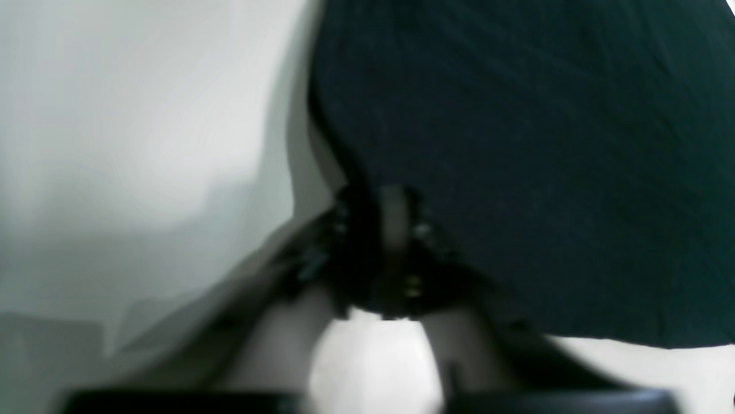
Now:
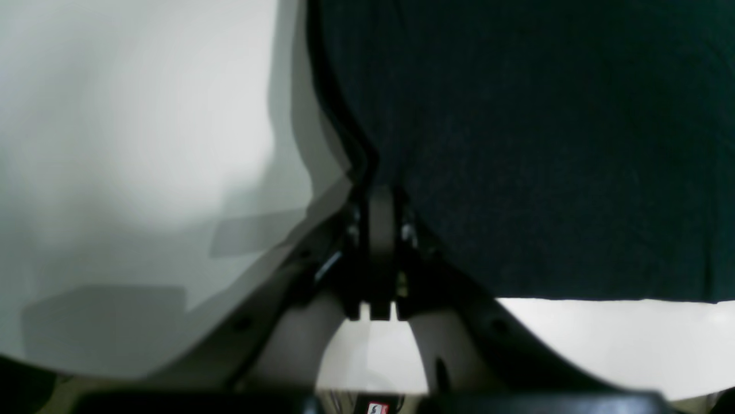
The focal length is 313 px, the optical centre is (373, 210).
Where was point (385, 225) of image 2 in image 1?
on the gripper
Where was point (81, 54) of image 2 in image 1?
out of view
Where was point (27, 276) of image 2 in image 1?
out of view
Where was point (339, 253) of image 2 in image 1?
on the gripper
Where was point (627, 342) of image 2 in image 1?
out of view
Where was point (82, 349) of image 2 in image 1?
out of view
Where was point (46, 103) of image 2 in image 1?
out of view
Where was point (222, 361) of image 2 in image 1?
on the gripper
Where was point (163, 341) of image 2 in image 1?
out of view
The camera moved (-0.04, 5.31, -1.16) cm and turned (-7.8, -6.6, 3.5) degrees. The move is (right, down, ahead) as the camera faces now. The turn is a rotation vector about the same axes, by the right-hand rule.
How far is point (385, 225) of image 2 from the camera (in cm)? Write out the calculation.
Match in image 1: it moves with the camera, so can't triangulate
Depth by eye ≈ 10.0 cm
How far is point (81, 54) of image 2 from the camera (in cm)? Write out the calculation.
Match in image 1: out of view, so can't triangulate
Depth by eye ≈ 10.4 cm
